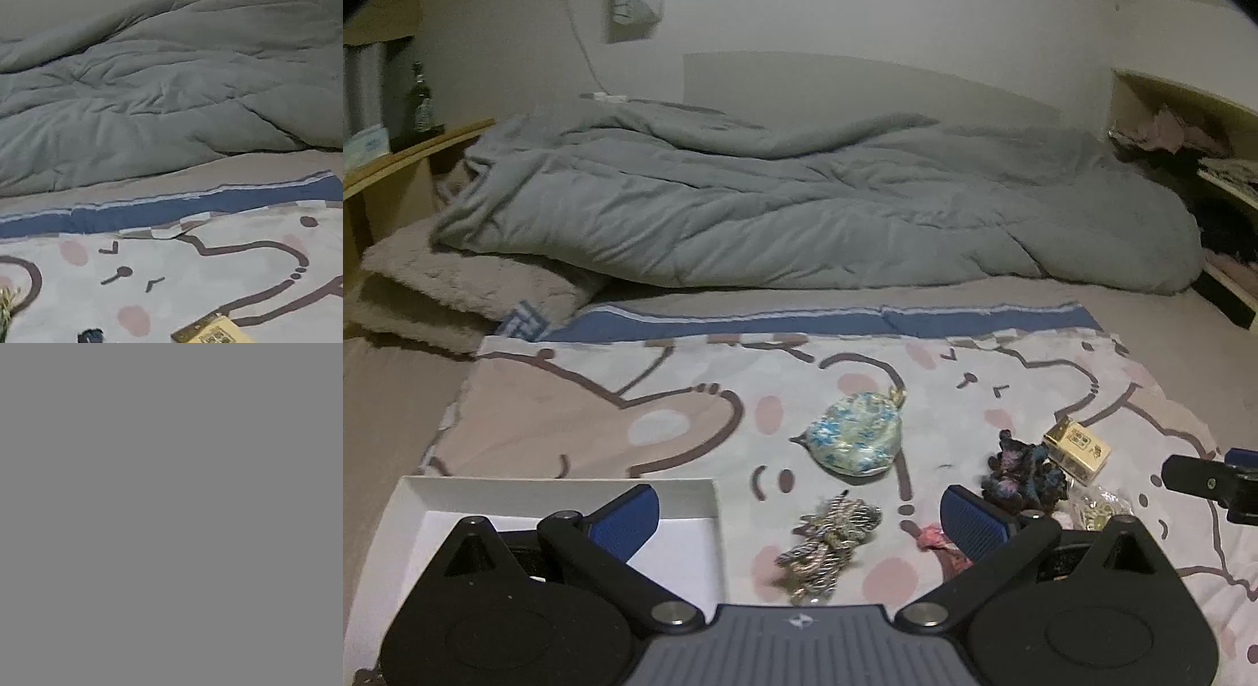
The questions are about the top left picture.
Which sits closer to the camera, the point at (x=191, y=332) or the point at (x=18, y=76), in this frame?
The point at (x=191, y=332) is in front.
Depth-wise, the point at (x=322, y=46) or the point at (x=81, y=265): which comes first?
The nearer one is the point at (x=81, y=265).
What depth does the camera see the point at (x=39, y=182) at (centimetres)?
Estimated at 66.9 centimetres.
How far away does the point at (x=179, y=75) sit from the point where this was shot (centimetres)?
The depth is 75.8 centimetres.
distance camera the point at (x=65, y=136)
Report lengths in centimetres.
The camera is 68.3 centimetres from the point at (x=65, y=136).
How far is the point at (x=191, y=332) from the point at (x=18, y=76) (centimetres)?
~70.3 centimetres
Based on this photo, what's the distance between the point at (x=179, y=75) and the point at (x=65, y=136) (centimetres)?
23.0 centimetres or so.
